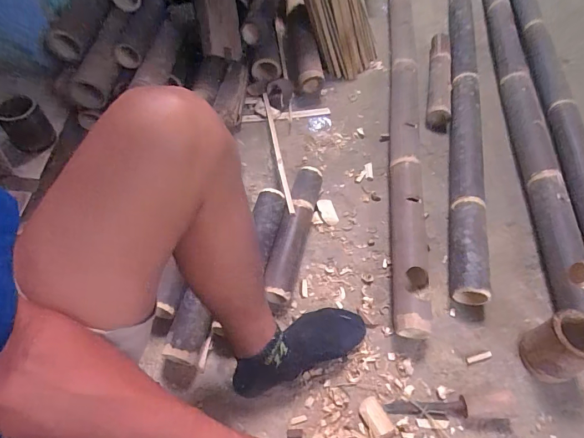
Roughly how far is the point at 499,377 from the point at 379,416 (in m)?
0.231

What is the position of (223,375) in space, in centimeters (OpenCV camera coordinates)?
(-11.4, 26.3, 61.9)

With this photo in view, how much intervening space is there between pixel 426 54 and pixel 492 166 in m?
0.498

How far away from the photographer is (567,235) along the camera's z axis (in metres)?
0.745

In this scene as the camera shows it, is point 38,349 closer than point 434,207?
Yes

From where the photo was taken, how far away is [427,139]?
94.4 centimetres

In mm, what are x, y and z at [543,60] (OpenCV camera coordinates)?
(727, -460, 1066)

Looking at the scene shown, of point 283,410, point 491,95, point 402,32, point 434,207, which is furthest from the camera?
point 402,32

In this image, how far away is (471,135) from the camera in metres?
0.889

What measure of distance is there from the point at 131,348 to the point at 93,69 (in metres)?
0.713

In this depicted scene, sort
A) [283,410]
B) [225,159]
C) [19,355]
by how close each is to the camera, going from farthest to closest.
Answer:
[283,410]
[225,159]
[19,355]

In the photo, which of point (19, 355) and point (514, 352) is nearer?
point (19, 355)

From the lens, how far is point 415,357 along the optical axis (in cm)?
65.4

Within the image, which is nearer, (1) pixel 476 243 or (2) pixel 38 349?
(2) pixel 38 349

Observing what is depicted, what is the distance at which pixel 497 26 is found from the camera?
1240mm

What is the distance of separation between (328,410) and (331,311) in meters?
0.158

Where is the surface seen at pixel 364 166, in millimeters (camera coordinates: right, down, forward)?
(176, -129, 898)

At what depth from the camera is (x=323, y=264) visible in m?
0.749

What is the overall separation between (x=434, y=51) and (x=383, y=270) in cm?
80.7

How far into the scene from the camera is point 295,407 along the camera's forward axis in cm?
60.4

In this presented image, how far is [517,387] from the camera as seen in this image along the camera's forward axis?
2.096 ft

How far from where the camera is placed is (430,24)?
1.207 m

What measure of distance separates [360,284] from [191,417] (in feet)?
1.450
